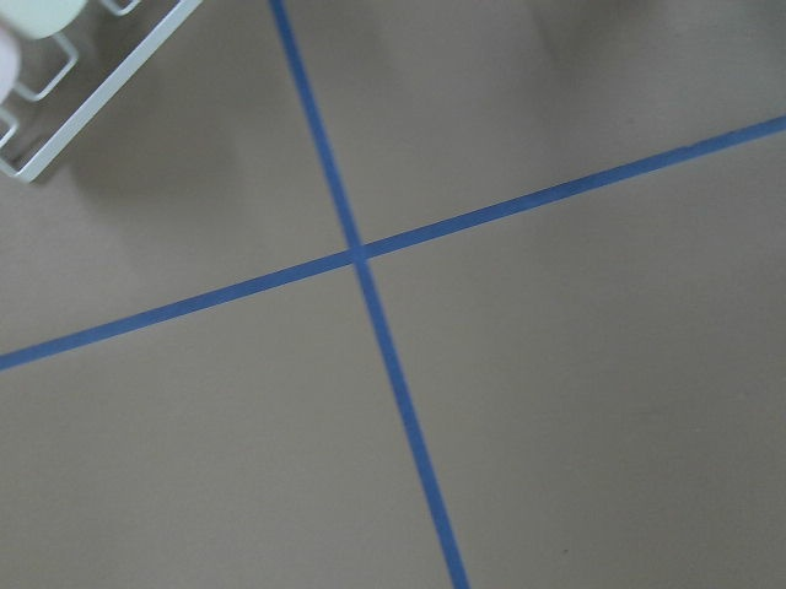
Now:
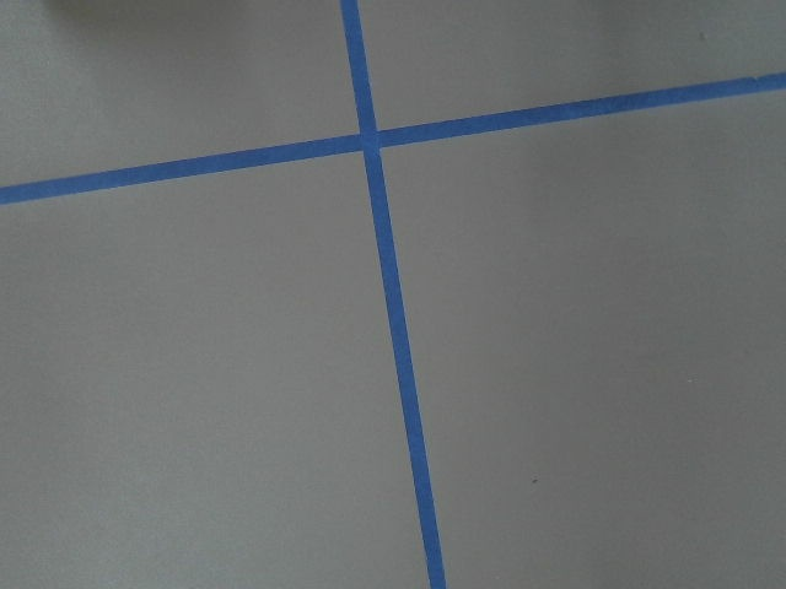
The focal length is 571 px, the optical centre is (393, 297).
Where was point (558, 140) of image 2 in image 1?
[523, 227]
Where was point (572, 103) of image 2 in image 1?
[529, 194]
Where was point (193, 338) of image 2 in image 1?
[222, 452]
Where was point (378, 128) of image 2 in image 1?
[364, 242]
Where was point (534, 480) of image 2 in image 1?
[563, 549]
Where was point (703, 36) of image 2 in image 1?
[633, 120]
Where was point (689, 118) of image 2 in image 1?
[636, 190]
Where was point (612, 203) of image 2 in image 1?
[583, 273]
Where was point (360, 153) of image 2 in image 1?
[351, 266]
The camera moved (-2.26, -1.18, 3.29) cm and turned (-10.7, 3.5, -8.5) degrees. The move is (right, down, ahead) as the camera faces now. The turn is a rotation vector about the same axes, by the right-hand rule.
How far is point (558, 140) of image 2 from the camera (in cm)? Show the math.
In image 1: (523, 227)
Lens distortion: small
Without the rotation = (523, 227) rotated by (10.7, -3.5, 8.5) degrees = (508, 135)
Disparity in x = 508 - 558 = -50 px
Pixels from centre = 508 - 393 = 115 px
Depth = (focal length · move right - pixels from centre · move ahead) / disparity = (571 · (-2.26) - 115 · 3.29) / (-50) = (-1290.46 - 378.35) / (-50) = -1668.81 / (-50) = 33.4 cm
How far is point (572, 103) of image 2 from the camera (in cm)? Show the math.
In image 1: (529, 194)
Lens distortion: small
Without the rotation = (529, 194) rotated by (10.7, -3.5, 8.5) degrees = (521, 101)
Disparity in x = 521 - 572 = -51 px
Pixels from centre = 521 - 393 = 128 px
Depth = (focal length · move right - pixels from centre · move ahead) / disparity = (571 · (-2.26) - 128 · 3.29) / (-51) = (-1290.46 - 421.12) / (-51) = -1711.58 / (-51) = 33.6 cm
